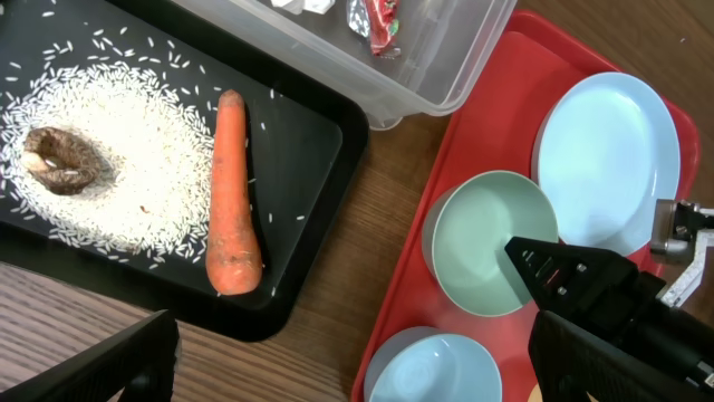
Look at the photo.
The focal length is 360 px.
Which way should the gripper drift, left or right, to steer clear of the pale green bowl located at (492, 210)?
Answer: left
Which word, right or left, makes 'the carrot is not to the ___ of the gripper' false from the camera's view?
Answer: left
